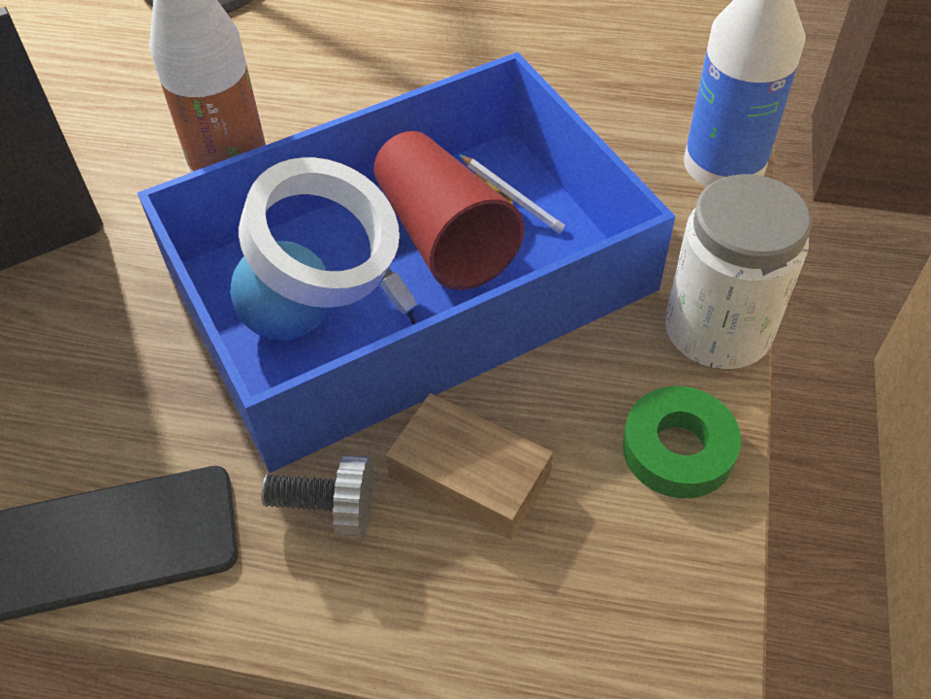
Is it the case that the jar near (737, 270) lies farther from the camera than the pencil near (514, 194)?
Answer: no
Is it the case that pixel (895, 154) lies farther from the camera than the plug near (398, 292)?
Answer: yes
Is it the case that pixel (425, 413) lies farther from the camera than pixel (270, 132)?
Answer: no
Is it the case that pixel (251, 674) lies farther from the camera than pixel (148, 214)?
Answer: no
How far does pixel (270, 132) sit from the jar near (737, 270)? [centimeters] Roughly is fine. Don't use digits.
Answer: forty-two centimetres
